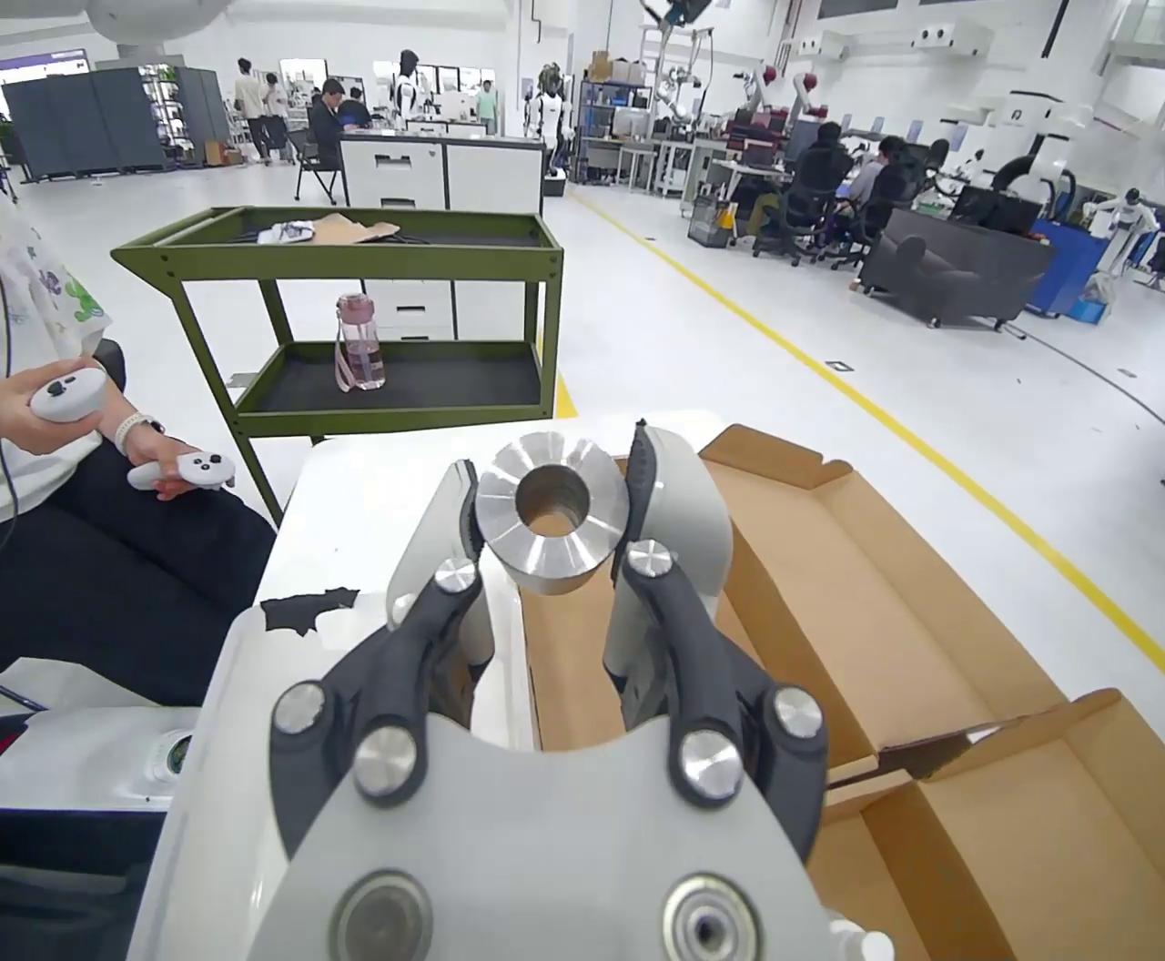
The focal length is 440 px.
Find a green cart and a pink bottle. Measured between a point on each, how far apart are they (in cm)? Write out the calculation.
Green cart: at (439, 381), depth ≈ 106.7 cm
Pink bottle: at (361, 365), depth ≈ 100.7 cm
Offset in the image plane ≈ 16.6 cm
Depth offset = 106.7 - 100.7 = 6.0 cm
Total distance = √(offset in the image plane² + depth offset²) = √(16.6² + 6.0²) = 17.7 cm
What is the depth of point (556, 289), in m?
0.768
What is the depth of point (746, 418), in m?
1.695
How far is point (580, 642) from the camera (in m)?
0.381
